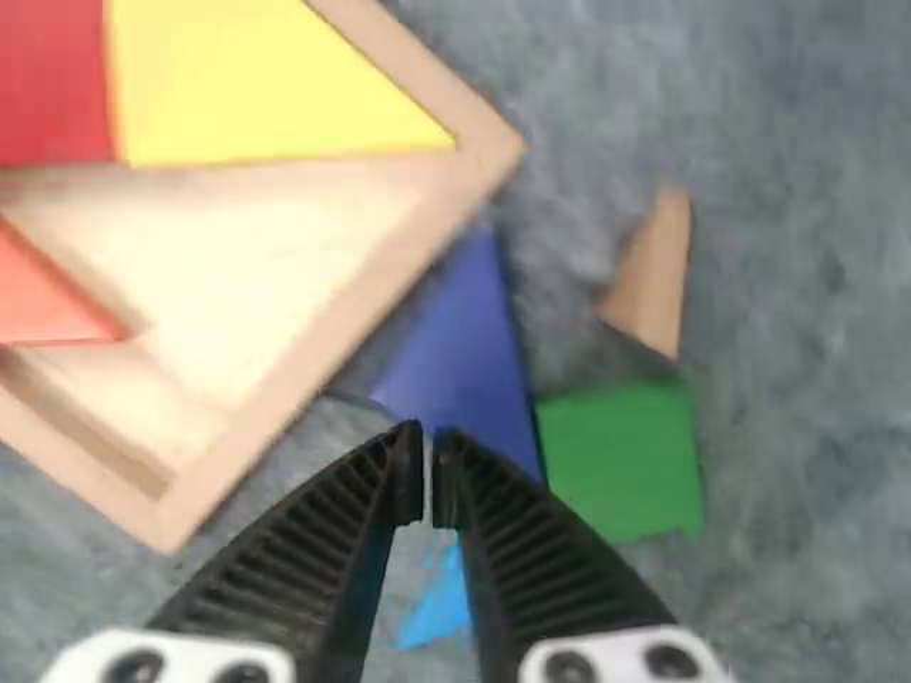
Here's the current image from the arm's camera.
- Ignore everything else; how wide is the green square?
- 3.5cm
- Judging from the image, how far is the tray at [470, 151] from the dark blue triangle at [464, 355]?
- 4.5cm
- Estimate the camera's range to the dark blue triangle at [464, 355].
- 14.5cm
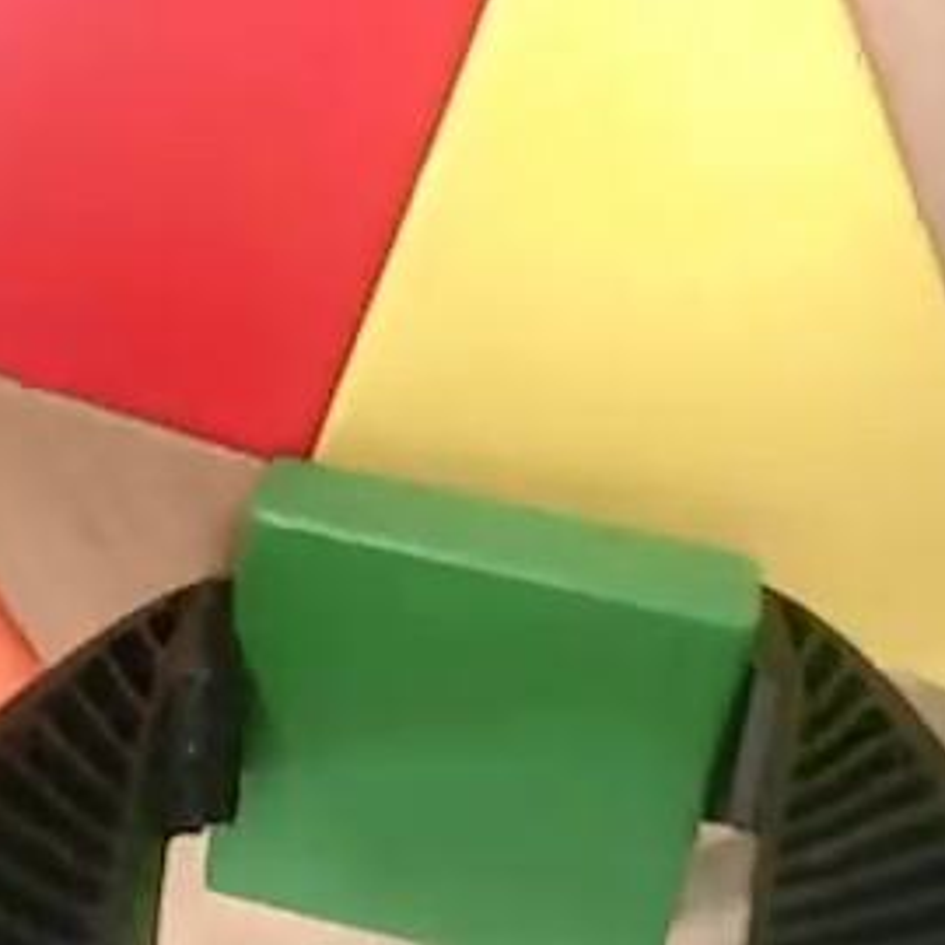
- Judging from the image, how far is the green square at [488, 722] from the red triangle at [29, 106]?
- 5.7cm
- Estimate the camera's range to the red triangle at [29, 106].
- 11.6cm
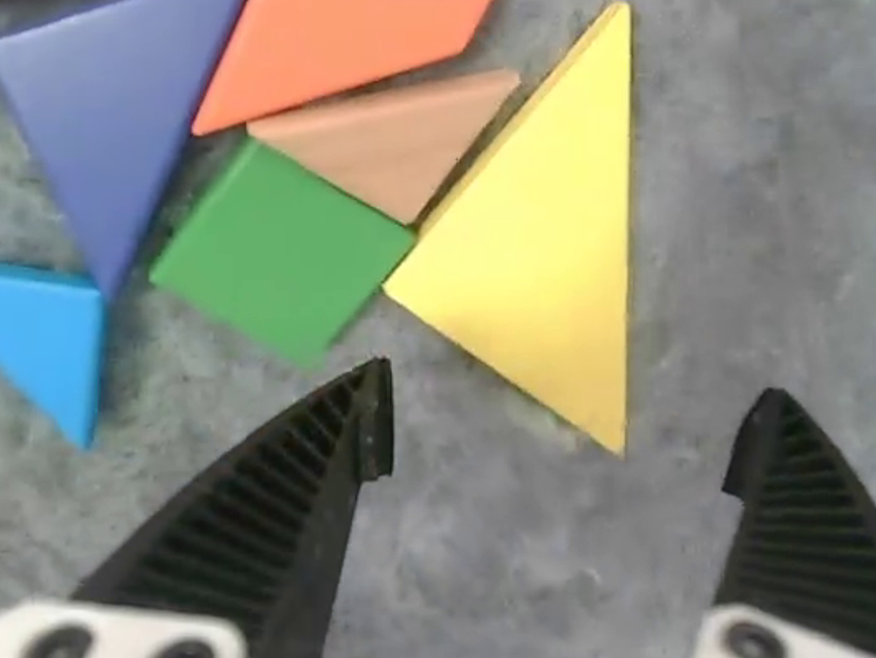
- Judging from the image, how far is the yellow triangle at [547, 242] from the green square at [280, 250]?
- 5.3cm
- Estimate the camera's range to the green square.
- 14.2cm
